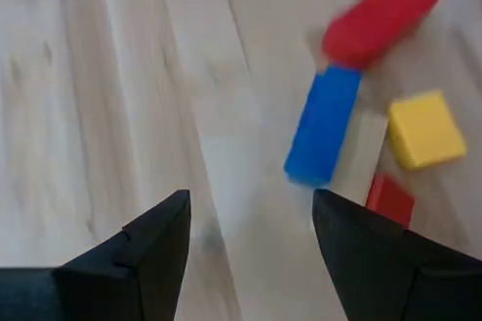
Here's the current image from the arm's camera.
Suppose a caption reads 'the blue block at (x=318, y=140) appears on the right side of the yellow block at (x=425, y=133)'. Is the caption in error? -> Yes
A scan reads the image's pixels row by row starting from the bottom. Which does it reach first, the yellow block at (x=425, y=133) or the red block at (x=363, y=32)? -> The yellow block
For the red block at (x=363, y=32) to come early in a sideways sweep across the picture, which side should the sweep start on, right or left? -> Right
